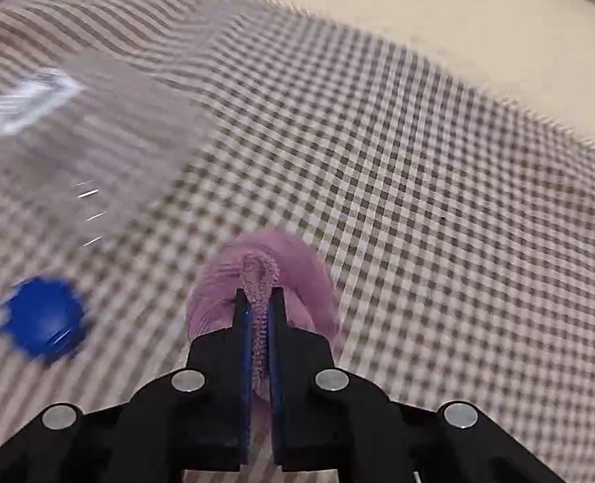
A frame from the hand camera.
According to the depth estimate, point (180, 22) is 344 millimeters from the camera.
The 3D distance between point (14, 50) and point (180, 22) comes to 168 millimeters.
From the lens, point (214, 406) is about 80 millimeters away.
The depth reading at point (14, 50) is 283 millimeters.
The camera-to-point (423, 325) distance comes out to 250 millimeters.
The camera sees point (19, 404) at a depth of 181 millimeters.
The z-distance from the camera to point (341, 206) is 279 millimeters.
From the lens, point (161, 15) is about 343 millimeters away.
